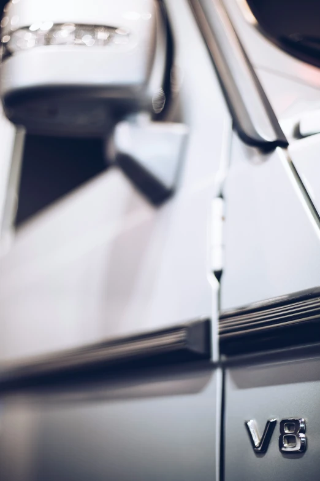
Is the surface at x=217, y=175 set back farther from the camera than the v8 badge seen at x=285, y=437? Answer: Yep.
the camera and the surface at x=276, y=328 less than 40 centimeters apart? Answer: Nope.
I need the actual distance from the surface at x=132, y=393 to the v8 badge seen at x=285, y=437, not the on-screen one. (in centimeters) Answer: 31.1 centimeters.
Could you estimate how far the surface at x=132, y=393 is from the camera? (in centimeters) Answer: 109.5 centimeters.
